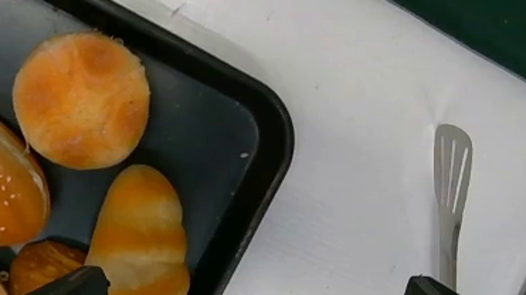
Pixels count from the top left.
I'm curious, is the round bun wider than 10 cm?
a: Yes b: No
b
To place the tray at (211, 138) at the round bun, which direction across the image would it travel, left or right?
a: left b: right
a
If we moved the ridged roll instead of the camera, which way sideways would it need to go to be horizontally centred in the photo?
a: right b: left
a
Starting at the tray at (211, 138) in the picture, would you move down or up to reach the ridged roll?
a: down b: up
a
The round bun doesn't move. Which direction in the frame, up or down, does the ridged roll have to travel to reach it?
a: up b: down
a
